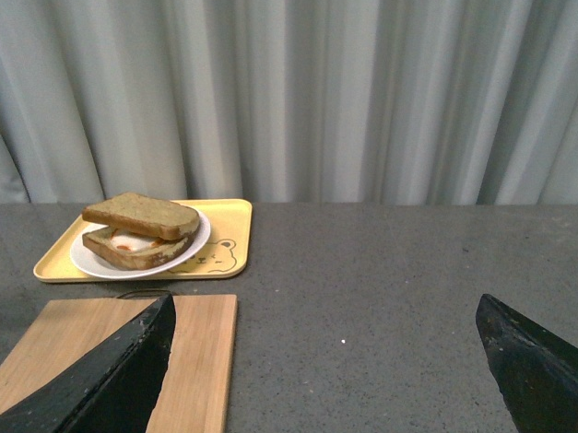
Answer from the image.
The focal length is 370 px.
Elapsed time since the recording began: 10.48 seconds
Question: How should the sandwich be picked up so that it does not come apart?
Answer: It should be gripped gently from above and below so that the bread slices stay together without being crushed.

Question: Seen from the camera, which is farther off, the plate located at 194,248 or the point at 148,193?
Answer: point at 148,193

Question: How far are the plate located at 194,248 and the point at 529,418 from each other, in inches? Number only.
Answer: 19.1

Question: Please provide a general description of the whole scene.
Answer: A sandwich rests on a white plate set on a yellow tray, with a wooden board in front of it on a dark grey surface. A pleated grey curtain hangs across the background. Two dark gripper fingers are visible at the lower part of the view.

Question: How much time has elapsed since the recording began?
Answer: The elapsed time since the recording began is 10.48 seconds.

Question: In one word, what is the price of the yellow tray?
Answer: Unknown

